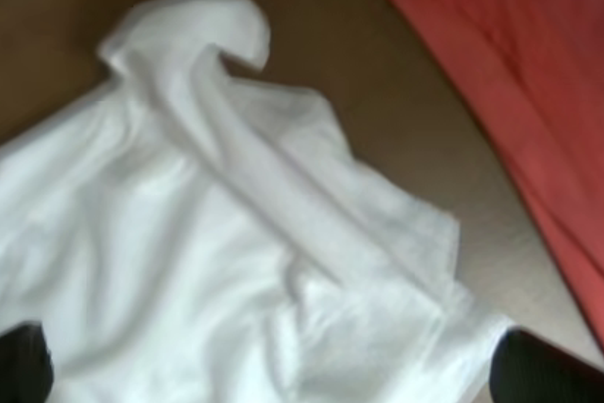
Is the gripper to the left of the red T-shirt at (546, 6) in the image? Yep.
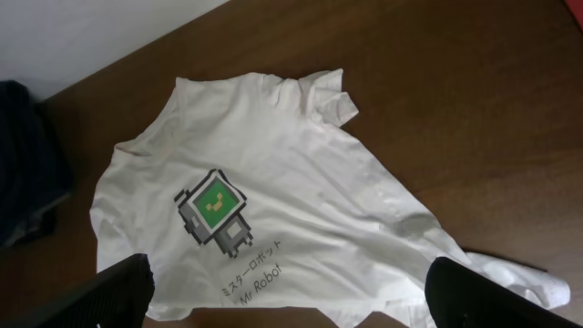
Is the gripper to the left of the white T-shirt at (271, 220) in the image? Nope.
